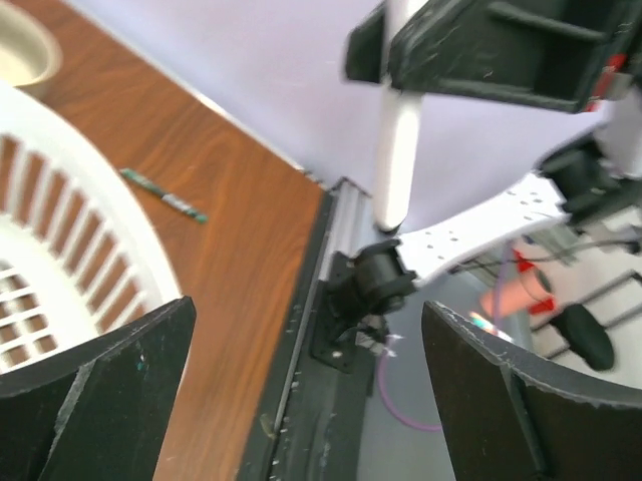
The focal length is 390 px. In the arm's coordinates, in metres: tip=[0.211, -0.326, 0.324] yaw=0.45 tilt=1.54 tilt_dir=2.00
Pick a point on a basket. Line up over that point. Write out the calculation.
Basket: at (72, 295)
Where the gripper would land: (124, 454)
Error right in the image ~ -0.089 m
Error up in the image ~ 0.121 m
Image right, in the arm's axes = (cos(yaw), sin(yaw)) = (cos(0.45), sin(0.45)) = (0.900, 0.435)
Image up, in the arm's axes = (-sin(yaw), cos(yaw)) = (-0.435, 0.900)
Move = error right * image right + error up * image up = -0.089 * (0.900, 0.435) + 0.121 * (-0.435, 0.900) = (-0.133, 0.070) m
Goal = tip + move = (0.211, -0.326) + (-0.133, 0.070) = (0.078, -0.256) m
Distance to move = sqrt((-0.133)**2 + 0.070**2) = 0.150 m
Lined up already (within 0.02 m)? 0.150 >= 0.02, so no
